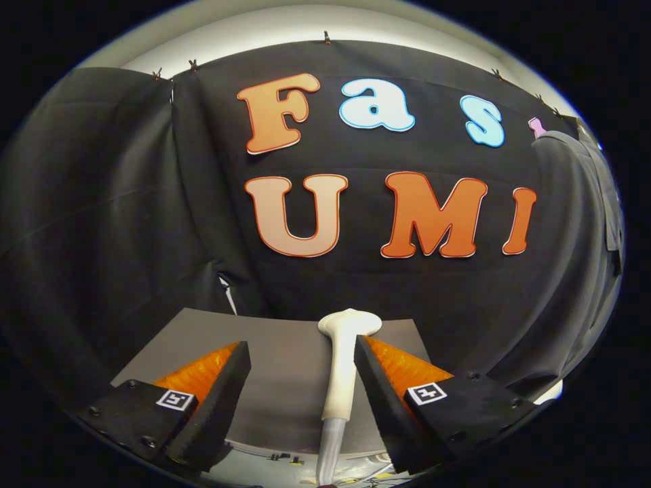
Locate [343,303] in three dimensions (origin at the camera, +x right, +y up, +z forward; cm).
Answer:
(7.6, -27.3, 85.7)

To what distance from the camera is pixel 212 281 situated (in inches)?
34.58

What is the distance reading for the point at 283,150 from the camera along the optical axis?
706 millimetres

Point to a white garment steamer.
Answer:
(342, 379)

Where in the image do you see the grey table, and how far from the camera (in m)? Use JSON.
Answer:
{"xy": [272, 339], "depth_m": 0.384}

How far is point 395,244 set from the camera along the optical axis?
73.0cm

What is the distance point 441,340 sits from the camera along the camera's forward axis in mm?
788

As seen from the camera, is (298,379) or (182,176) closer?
(298,379)

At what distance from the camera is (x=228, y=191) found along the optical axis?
808mm

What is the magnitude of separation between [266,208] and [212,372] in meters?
0.77

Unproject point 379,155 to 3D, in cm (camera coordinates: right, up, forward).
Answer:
(18.2, 32.7, 65.4)

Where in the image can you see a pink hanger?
[536,126]

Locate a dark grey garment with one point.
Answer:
(584, 196)

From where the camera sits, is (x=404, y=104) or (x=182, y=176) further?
(x=182, y=176)

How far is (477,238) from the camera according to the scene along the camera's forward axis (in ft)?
2.11

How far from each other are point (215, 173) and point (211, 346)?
72.8 cm

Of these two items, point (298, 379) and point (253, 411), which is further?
point (298, 379)

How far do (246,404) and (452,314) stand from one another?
81.2 centimetres

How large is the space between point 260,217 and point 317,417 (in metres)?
0.76

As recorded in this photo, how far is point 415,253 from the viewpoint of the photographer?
0.72 meters

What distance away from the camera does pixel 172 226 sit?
27.48 inches
